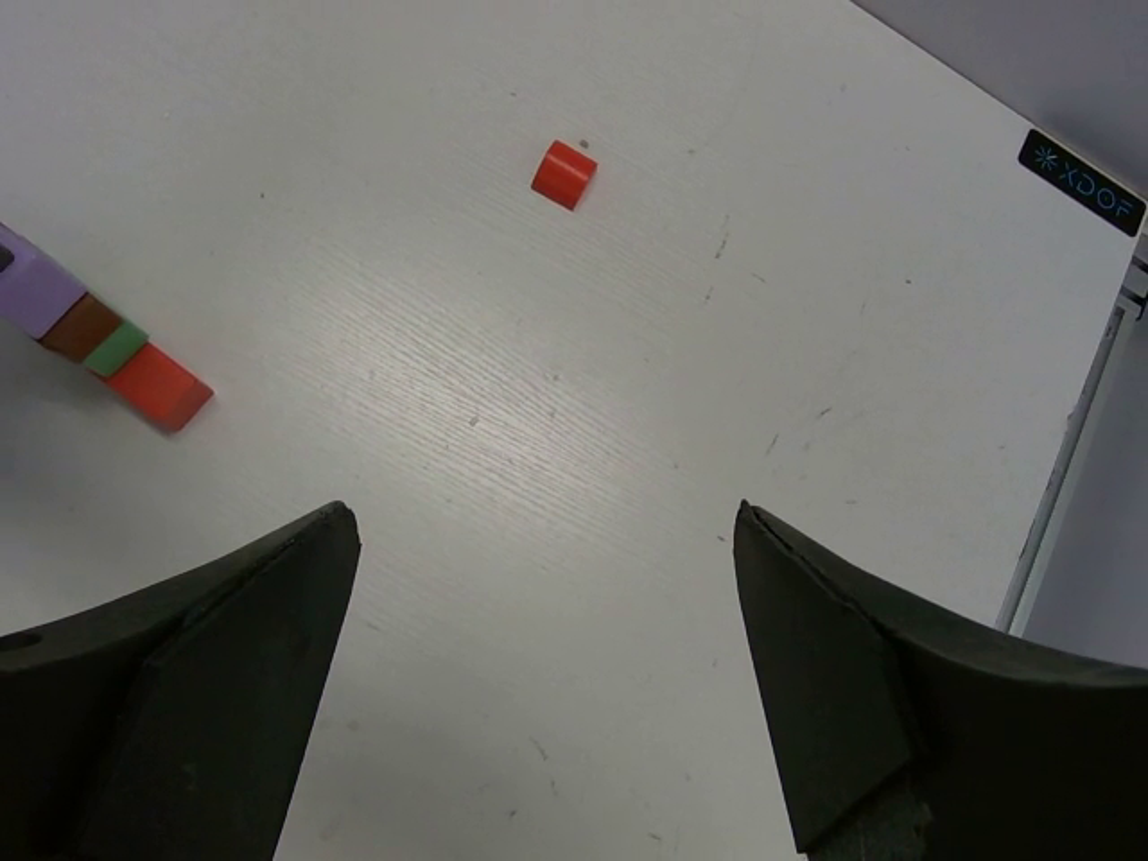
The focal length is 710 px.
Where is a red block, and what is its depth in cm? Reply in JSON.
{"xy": [153, 381], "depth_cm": 36.2}
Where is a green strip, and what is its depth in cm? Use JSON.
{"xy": [121, 345], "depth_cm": 34.8}
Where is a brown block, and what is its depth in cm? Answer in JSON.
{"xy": [81, 330], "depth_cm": 31.6}
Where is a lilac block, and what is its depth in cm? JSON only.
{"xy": [38, 287], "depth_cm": 29.0}
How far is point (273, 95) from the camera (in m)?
0.43
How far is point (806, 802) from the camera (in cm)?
10.4
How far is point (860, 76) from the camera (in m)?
0.50
